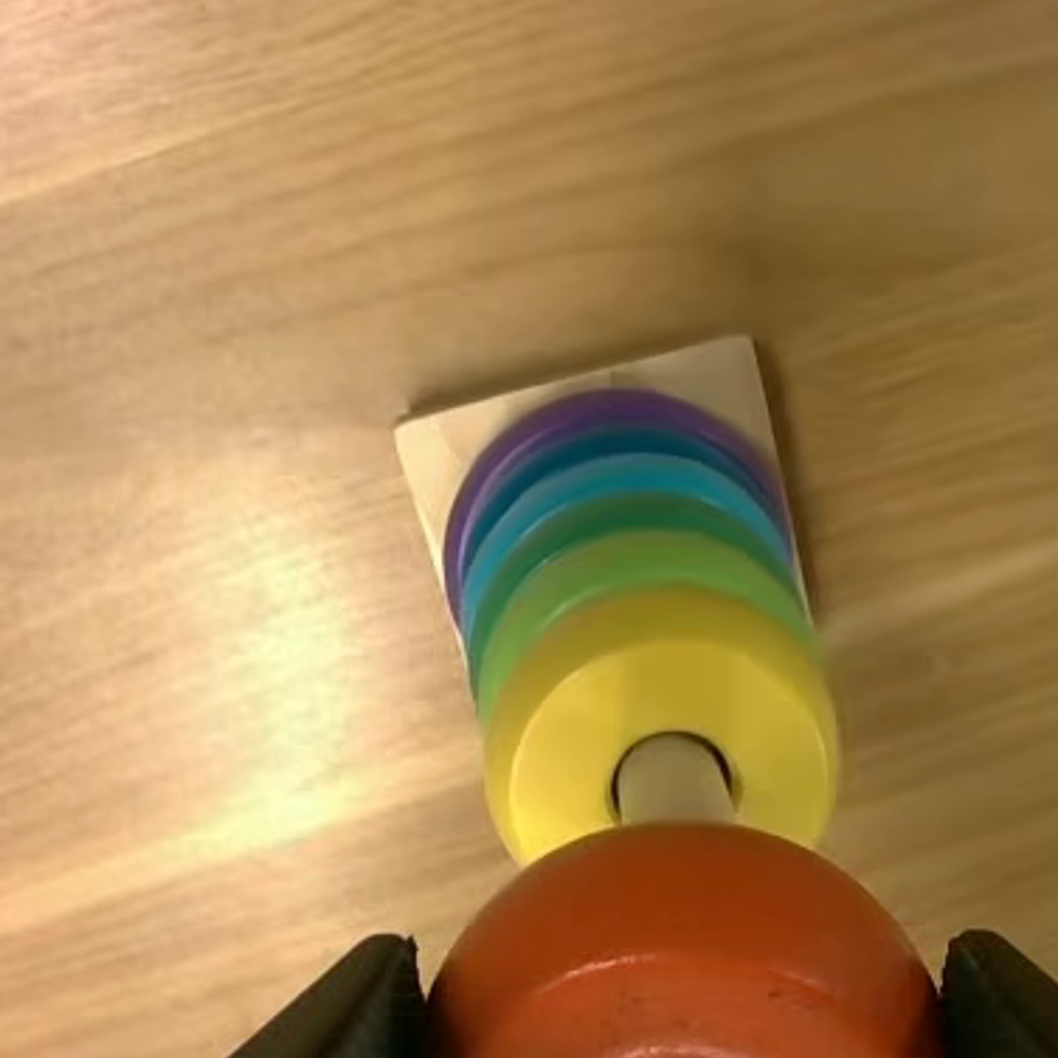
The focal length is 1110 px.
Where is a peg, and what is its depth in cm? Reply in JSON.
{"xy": [676, 783], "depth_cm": 13.6}
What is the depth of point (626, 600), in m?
0.149
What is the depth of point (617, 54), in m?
0.246
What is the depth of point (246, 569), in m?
0.271
